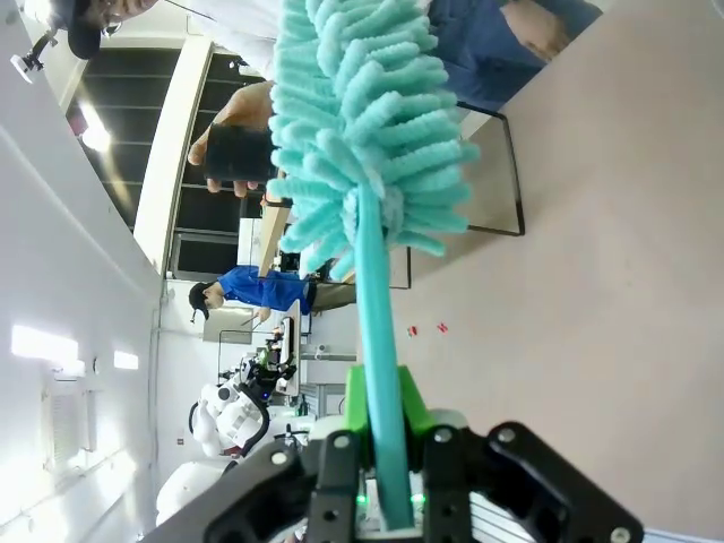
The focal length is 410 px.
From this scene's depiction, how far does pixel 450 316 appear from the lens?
741 millimetres

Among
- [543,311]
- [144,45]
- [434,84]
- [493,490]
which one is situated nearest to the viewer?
[493,490]

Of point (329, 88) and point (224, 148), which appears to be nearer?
point (329, 88)

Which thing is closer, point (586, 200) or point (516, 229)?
point (586, 200)

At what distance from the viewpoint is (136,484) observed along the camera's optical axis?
4.041 metres

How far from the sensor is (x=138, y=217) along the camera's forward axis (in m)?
5.353

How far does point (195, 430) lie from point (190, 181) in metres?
4.876

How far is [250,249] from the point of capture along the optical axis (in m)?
5.389

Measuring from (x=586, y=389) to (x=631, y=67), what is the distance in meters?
0.380

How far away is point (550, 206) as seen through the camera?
1.640 ft

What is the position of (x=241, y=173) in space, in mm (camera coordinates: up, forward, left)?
(145, 532, 167)

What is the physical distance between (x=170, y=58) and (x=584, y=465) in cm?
761.0

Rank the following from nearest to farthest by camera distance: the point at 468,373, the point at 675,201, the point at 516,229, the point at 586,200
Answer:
the point at 675,201 → the point at 586,200 → the point at 516,229 → the point at 468,373

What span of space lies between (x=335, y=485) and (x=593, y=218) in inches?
17.79

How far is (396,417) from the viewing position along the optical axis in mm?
113

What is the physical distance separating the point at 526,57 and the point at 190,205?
612.6 centimetres

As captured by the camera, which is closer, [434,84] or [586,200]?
[434,84]

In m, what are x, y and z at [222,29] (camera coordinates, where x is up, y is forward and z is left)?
(0.480, 0.650, 0.271)

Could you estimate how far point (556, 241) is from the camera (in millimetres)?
488

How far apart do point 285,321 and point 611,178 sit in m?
2.396

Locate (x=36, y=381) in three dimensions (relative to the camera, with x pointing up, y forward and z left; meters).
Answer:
(-0.677, 2.013, 2.154)

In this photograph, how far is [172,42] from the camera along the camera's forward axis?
5.581 metres

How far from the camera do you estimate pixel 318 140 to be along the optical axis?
5.18 inches
